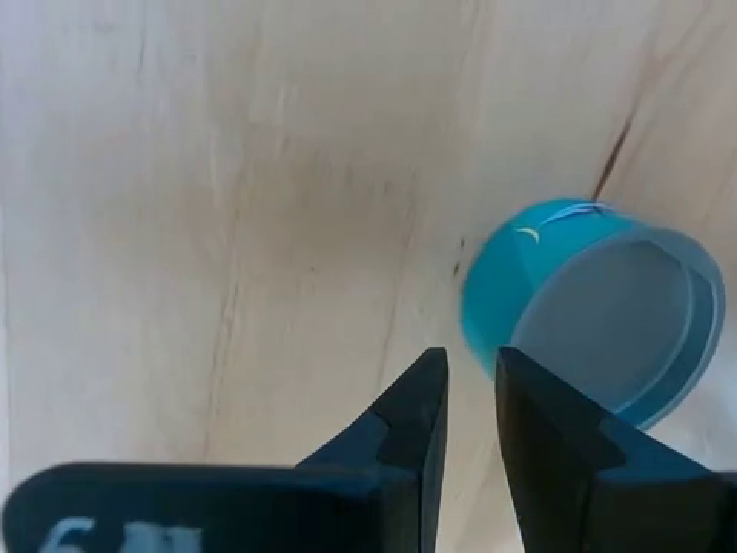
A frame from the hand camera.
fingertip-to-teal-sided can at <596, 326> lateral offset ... 0.037 m to the right
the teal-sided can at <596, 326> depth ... 0.135 m
